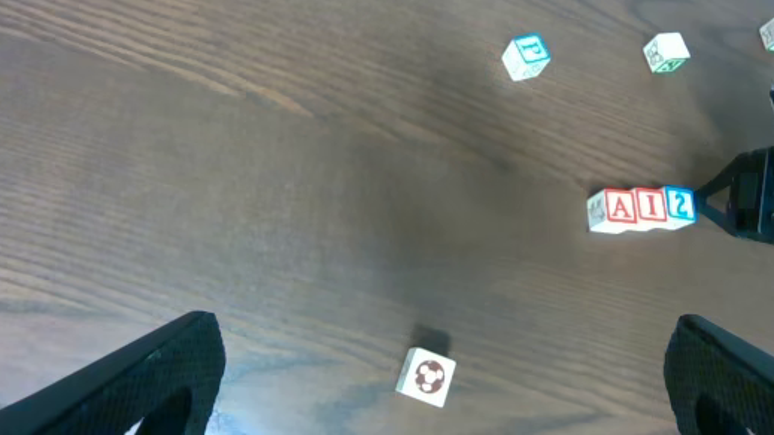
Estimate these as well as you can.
For a 0.72 inches opening, is the block located at (x=428, y=368) narrow enough? (Y/N)
=> N.
